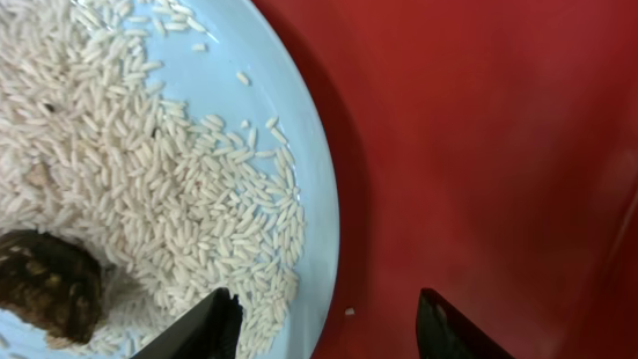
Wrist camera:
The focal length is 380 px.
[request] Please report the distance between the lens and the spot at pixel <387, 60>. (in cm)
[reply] 12.1 centimetres
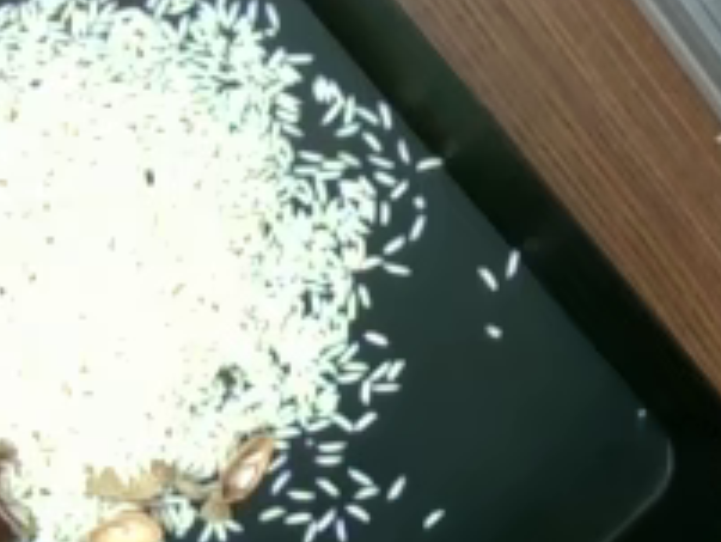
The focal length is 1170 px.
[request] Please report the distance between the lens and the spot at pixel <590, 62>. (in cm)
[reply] 31.0 centimetres
